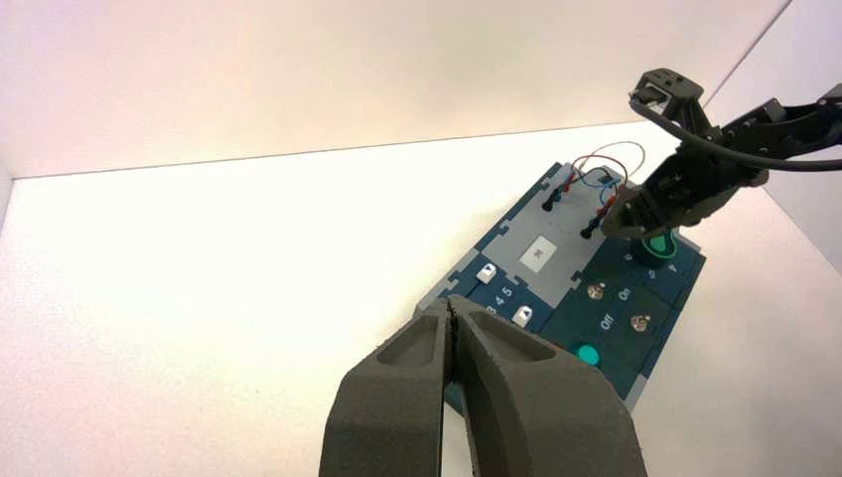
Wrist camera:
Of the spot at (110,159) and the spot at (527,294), the spot at (110,159) is lower.
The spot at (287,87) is 11.8 centimeters above the work surface.
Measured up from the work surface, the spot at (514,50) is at 15.6 centimeters.
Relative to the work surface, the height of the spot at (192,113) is 8.9 centimeters.
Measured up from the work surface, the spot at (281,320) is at 0.0 centimeters.
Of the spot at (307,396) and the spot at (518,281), the spot at (307,396) is lower.
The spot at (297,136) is 3.5 centimeters above the work surface.
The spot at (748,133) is 27.9 centimeters above the work surface.
